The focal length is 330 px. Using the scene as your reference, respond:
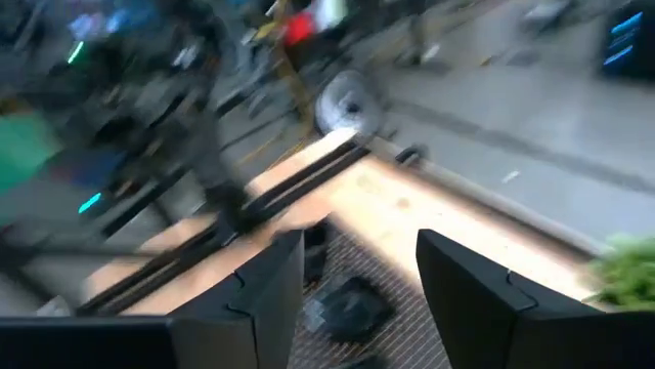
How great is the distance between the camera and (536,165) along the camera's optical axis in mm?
1985

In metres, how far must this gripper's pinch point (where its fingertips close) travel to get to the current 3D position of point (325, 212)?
0.653

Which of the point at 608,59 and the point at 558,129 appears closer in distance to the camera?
the point at 558,129

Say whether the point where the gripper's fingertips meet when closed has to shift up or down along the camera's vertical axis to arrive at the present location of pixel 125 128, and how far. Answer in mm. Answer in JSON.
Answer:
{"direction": "up", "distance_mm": 86}

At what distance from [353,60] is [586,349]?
4341mm

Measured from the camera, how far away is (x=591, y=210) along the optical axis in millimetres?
1634

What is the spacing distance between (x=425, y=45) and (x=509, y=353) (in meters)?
4.249

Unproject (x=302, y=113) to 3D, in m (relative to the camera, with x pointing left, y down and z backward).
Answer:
(0.287, -0.670, -3.121)

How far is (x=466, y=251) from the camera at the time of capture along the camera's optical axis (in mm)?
86

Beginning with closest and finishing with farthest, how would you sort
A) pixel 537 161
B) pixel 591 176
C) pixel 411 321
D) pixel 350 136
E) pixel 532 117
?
1. pixel 411 321
2. pixel 350 136
3. pixel 591 176
4. pixel 537 161
5. pixel 532 117

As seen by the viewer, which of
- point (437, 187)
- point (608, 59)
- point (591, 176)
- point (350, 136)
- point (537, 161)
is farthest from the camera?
point (608, 59)

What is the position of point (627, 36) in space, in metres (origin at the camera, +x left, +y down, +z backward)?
(-2.215, -1.111, -2.464)

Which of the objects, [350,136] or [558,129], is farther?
[558,129]

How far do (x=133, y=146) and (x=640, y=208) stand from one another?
209.0 centimetres

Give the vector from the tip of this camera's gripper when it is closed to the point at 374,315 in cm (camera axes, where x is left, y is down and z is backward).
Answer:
(-3.4, 12.4, -25.2)

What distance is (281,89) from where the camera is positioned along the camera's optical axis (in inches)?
139.92

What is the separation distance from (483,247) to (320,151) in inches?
20.63

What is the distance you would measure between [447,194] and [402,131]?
2.017 meters

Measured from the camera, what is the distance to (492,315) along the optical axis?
0.065 metres

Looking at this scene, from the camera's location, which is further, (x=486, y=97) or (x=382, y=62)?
(x=382, y=62)

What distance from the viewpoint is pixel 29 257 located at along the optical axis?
0.543m

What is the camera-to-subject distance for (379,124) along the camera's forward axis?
2.421m

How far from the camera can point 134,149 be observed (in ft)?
1.344

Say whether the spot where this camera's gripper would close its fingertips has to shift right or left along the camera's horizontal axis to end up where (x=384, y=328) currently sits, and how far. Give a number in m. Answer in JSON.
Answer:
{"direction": "right", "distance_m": 0.047}

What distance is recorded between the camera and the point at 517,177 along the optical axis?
1940mm

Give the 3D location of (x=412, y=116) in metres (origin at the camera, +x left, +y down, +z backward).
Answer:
(-0.679, -0.577, -2.807)

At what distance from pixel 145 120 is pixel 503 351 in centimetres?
44.2
